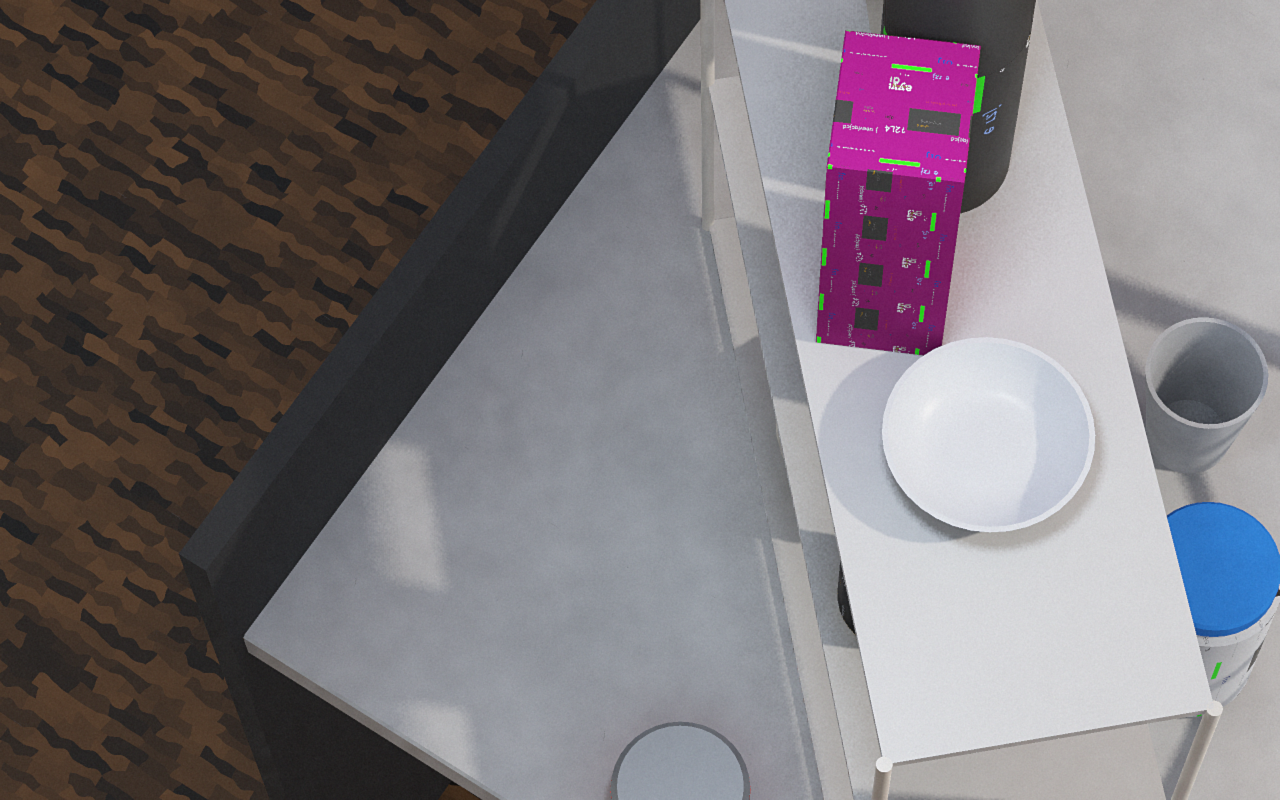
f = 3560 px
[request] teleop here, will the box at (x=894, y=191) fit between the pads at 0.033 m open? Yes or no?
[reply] No
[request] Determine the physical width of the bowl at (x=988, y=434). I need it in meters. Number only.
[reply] 0.11
